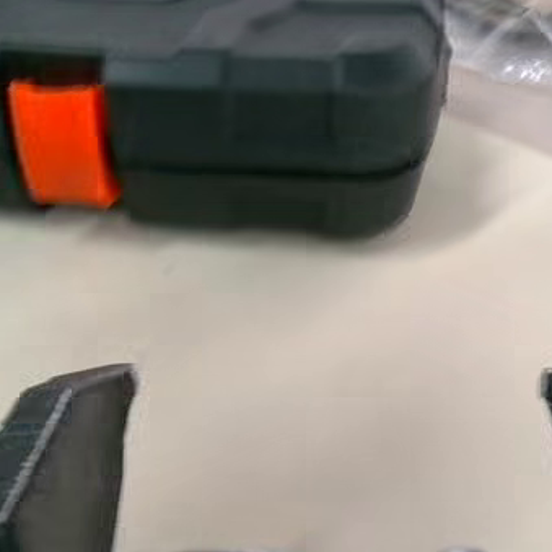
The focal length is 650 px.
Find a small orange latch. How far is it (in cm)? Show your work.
Location: (57, 119)
Edges: (53, 86), (73, 202)
Apparent size = sqrt((73 - 53)^2 + (202 - 86)^2) = 118 px
True size: about 3.4 cm
Distance = focal length * true size / apparent size = 650 * 3.4 / 118 = 18.7 cm
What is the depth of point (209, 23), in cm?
20.2
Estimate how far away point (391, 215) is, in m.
0.212
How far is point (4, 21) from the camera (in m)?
0.201
